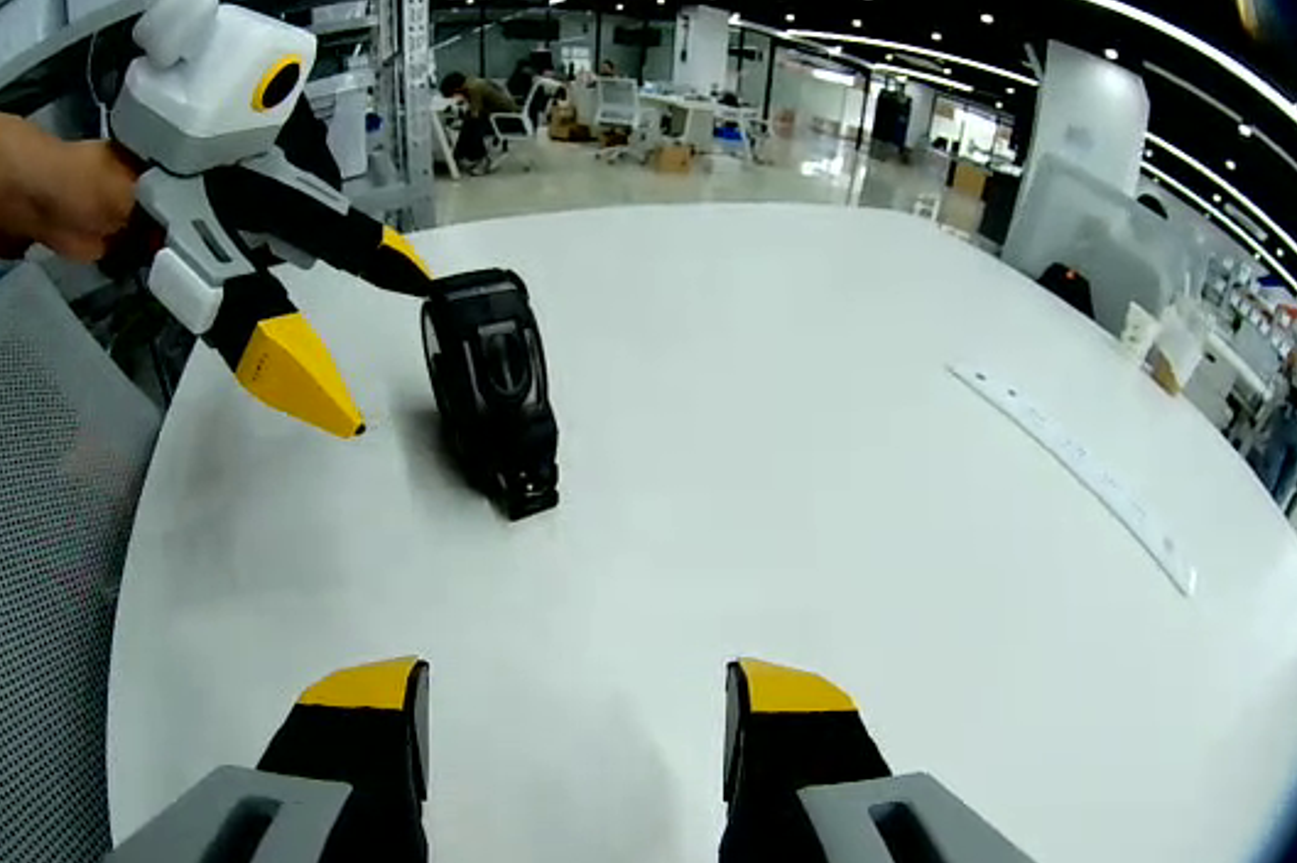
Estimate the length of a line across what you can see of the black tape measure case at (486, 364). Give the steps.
Real span ≈ 11.3 cm
Edge pixels: (468, 273), (517, 518)
Span in the image = √((517 - 468)² + (518 - 273)²) = 250 px
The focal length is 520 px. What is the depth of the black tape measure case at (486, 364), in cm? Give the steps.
Distance = focal length × real span / span in the image = 520 × 11.3 / 250 = 23.5 cm
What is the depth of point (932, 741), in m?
0.134
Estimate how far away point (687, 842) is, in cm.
11.8
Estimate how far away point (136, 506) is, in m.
0.235
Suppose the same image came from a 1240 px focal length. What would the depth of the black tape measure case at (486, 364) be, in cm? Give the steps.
Distance = focal length × real span / span in the image = 1240 × 11.3 / 250 = 56.0 cm
